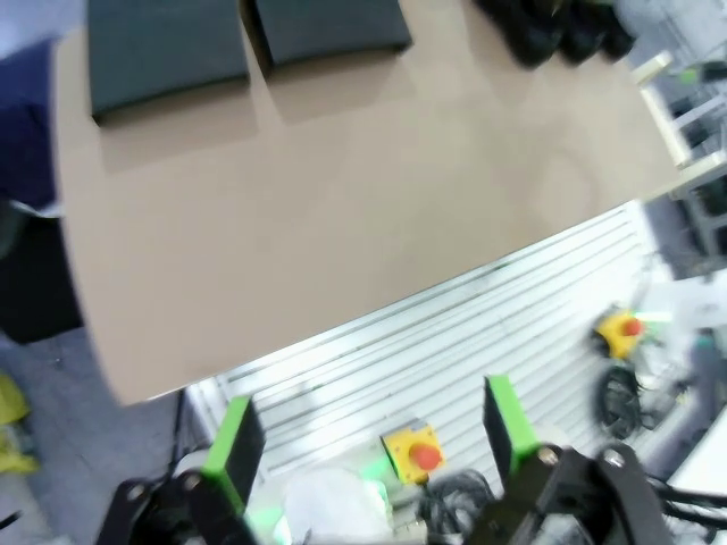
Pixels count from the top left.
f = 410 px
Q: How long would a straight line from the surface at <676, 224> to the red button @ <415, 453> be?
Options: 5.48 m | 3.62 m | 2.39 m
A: 2.39 m
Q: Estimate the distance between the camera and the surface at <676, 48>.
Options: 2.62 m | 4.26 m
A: 2.62 m
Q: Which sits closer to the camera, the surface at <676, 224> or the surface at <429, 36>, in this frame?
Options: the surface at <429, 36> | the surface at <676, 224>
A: the surface at <429, 36>
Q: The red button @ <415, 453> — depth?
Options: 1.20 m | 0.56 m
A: 0.56 m
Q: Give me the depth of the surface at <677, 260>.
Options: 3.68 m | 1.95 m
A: 1.95 m
